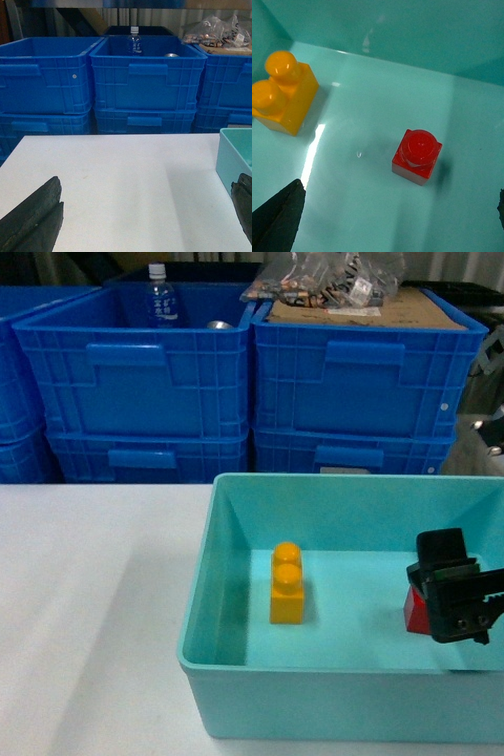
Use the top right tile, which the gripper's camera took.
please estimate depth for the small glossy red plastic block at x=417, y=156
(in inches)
6.4 in.

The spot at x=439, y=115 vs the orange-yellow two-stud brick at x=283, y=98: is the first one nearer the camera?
No.

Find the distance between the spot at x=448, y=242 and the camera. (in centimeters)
19.2 cm.

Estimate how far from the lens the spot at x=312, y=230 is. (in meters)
0.201 m.

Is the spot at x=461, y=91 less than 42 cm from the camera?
Yes.

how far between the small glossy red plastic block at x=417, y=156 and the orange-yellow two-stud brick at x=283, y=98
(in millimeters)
121 mm.

